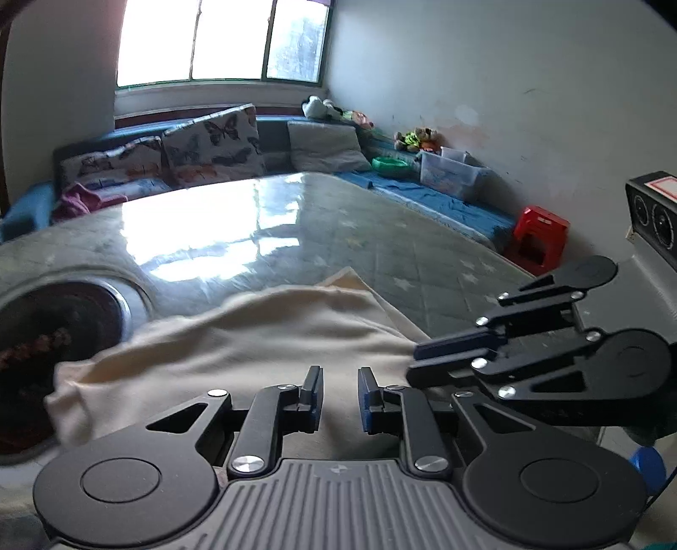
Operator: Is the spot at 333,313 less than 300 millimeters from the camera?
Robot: yes
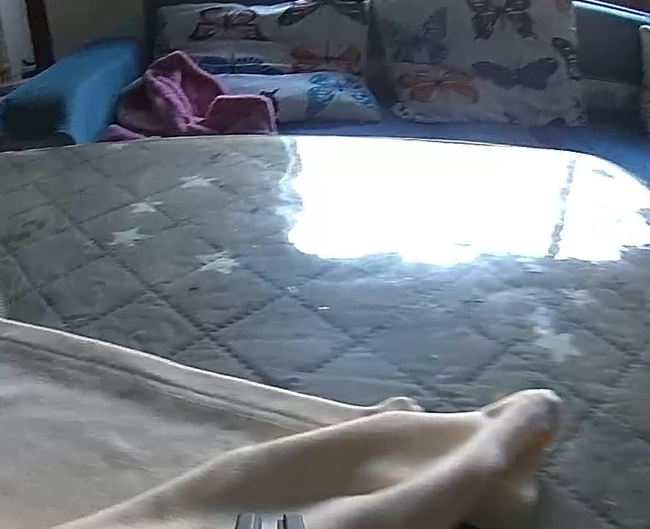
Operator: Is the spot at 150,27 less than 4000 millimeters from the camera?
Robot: yes
